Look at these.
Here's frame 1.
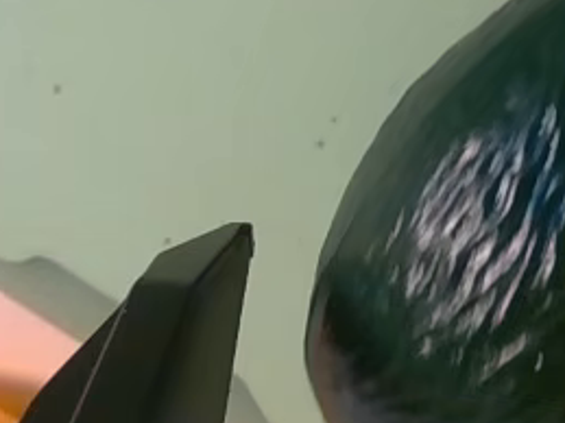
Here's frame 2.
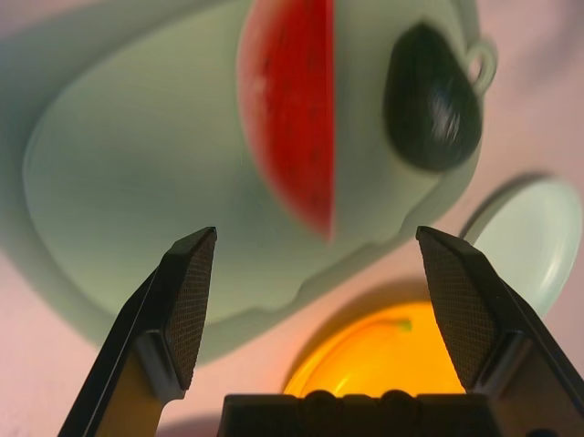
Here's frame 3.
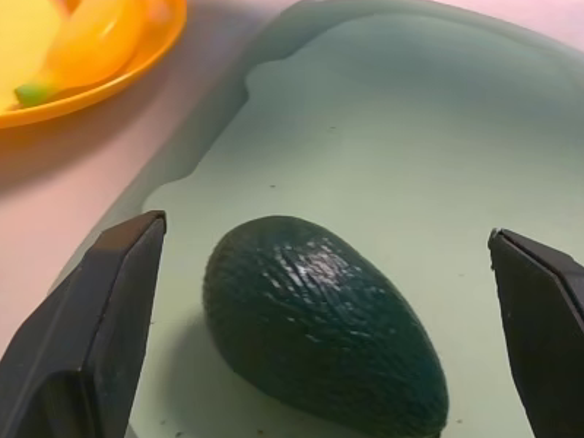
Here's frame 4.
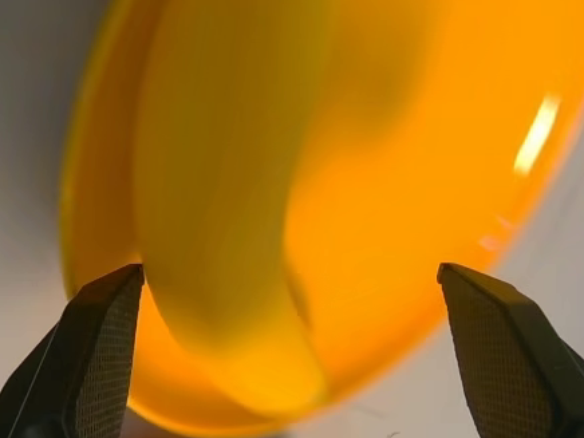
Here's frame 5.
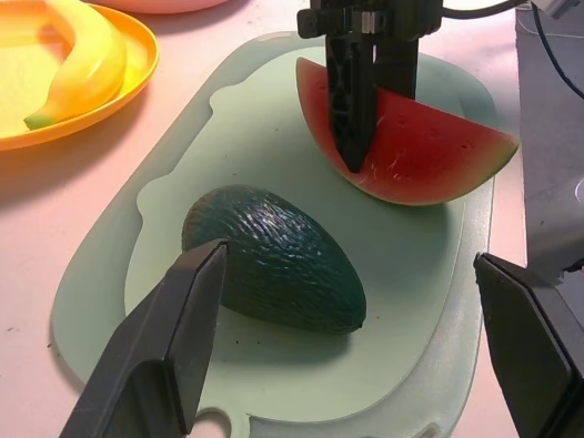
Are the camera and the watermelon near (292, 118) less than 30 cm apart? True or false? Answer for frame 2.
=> true
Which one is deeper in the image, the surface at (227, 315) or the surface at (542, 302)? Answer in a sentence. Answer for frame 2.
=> The surface at (542, 302) is more distant.
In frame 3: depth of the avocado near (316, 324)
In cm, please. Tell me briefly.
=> Estimated at 16.2 cm.
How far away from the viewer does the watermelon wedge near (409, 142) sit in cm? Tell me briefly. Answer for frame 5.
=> Roughly 21.8 cm from the viewpoint.
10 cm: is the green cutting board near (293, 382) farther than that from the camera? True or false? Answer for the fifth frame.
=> true
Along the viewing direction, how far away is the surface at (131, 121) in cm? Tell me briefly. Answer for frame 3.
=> Close to 29.3 cm.
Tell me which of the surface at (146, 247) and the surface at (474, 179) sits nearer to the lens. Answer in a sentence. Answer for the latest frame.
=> The surface at (474, 179) is nearer the lens.
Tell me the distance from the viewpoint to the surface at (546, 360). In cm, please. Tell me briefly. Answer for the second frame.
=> 7.0 cm from the camera.
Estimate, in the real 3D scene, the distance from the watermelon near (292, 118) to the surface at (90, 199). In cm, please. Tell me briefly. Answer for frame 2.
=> Roughly 11.9 cm in a straight line.
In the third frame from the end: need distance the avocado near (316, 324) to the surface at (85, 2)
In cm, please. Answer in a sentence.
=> I'd say 23.2 cm.
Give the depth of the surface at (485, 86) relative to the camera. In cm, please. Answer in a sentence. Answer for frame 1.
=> I'd say 8.8 cm.
